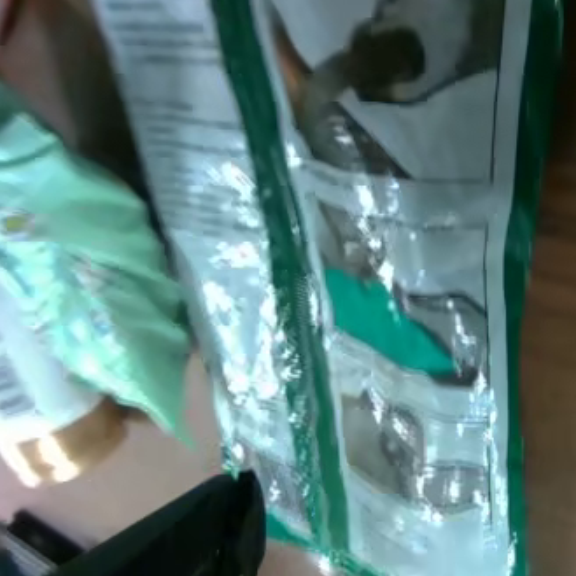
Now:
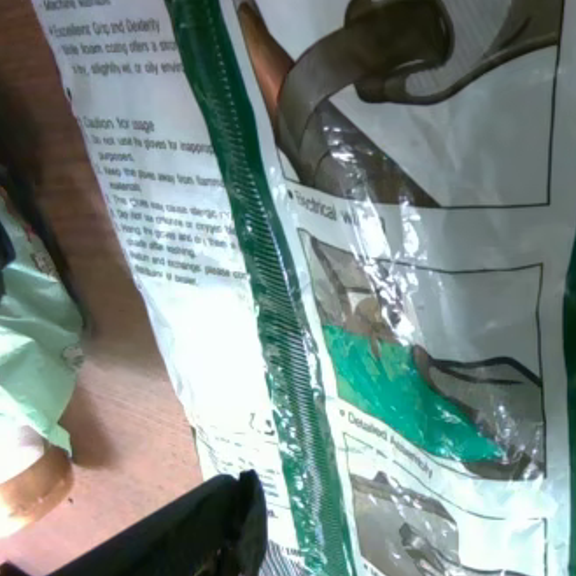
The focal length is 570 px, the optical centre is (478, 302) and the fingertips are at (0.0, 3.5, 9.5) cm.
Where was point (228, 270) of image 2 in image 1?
[249, 226]
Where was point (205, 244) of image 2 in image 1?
[231, 203]
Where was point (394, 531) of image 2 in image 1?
[374, 438]
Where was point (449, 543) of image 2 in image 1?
[416, 442]
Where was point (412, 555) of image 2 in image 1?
[388, 457]
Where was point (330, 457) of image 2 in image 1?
[325, 383]
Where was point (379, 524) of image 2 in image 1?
[362, 433]
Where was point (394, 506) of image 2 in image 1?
[374, 418]
